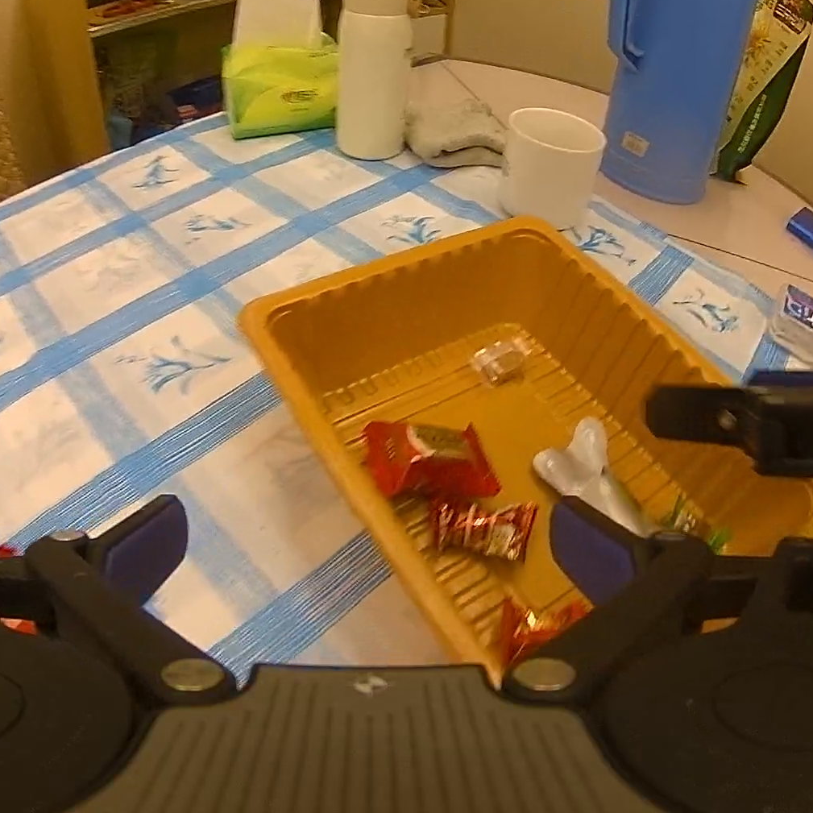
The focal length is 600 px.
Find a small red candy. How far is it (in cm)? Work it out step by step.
Location: (484, 530)
Edges: (434, 531), (530, 532)
Size in the image = sqrt((530 - 434)**2 + (532 - 531)**2) = 96 px
True size ~ 4.8 cm
Depth = focal length * true size / size in the image = 600 * 4.8 / 96 = 30.0 cm
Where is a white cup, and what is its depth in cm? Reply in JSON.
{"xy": [549, 167], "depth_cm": 44.4}
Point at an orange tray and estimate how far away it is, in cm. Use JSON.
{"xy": [425, 272], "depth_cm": 35.5}
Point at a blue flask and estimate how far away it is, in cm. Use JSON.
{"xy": [678, 32], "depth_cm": 44.3}
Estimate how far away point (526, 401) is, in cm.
36.1
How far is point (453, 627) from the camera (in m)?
0.202
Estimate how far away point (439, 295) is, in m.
0.368
